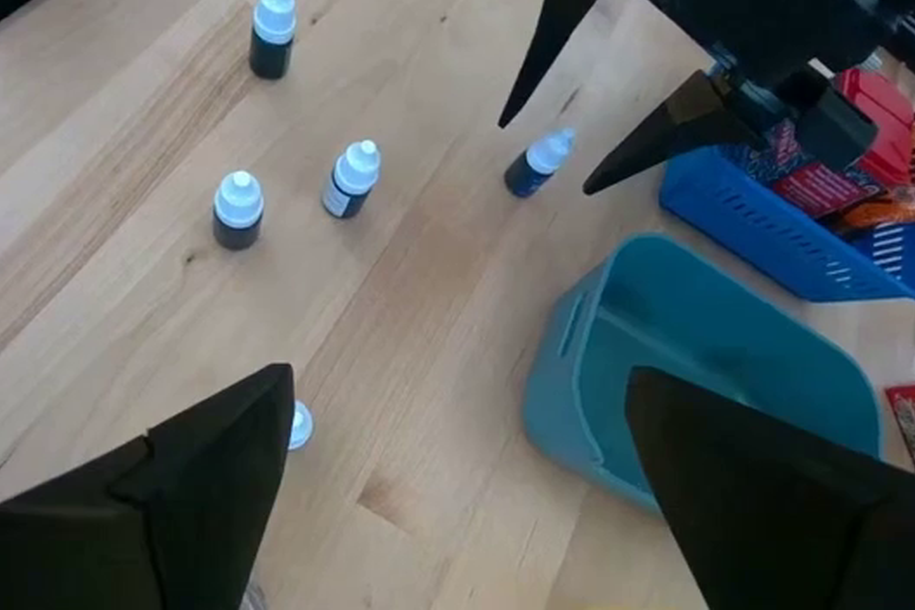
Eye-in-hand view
Straight-line distance from the fingertips of the gripper to the blue basket located at x=872, y=269: greater than 50 cm? (Y/N)
N
Is the straight-line distance from the robot's fingertips to the small bottle located at x=541, y=160 more than 10 cm? (Y/N)
Y
